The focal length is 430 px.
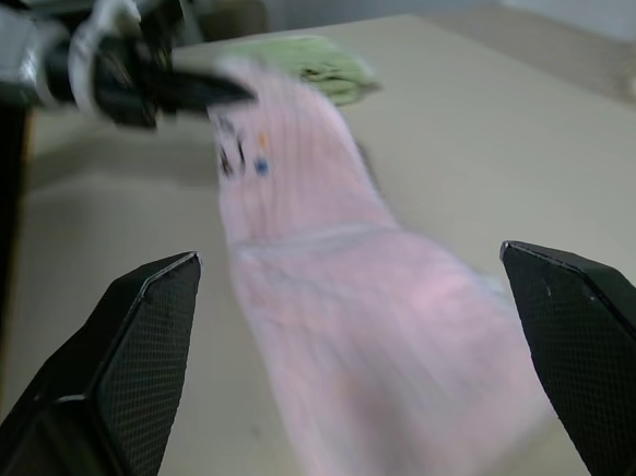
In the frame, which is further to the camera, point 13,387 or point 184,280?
point 13,387

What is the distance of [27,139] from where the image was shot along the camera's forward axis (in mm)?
429

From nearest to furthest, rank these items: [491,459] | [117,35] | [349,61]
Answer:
[491,459] → [117,35] → [349,61]

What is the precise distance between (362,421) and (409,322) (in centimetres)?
6.0

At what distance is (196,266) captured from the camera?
0.099 metres

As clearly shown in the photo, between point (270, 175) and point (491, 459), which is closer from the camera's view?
point (491, 459)

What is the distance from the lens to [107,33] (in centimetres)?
28.1

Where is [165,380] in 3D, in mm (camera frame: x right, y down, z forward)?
(-27, 25, 76)

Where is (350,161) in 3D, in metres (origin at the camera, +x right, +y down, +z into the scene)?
(0.026, -0.061, 0.342)

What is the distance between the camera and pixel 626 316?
0.214 ft

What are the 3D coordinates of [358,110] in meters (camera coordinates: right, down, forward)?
(0.044, -0.138, 0.466)

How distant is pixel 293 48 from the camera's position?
49.7cm

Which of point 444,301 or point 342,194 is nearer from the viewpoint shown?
point 444,301

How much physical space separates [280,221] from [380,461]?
0.173 meters

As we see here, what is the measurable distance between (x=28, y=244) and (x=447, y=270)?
297 mm

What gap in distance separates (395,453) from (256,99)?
0.810ft

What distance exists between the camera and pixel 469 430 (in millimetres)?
198

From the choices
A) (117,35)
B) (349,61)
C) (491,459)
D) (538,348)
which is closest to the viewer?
(538,348)

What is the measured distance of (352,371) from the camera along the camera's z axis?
0.217m

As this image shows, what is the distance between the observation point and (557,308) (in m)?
0.081

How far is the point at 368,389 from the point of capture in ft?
0.692

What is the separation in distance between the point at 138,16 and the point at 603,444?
33.7 cm

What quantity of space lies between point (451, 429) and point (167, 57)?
295 millimetres
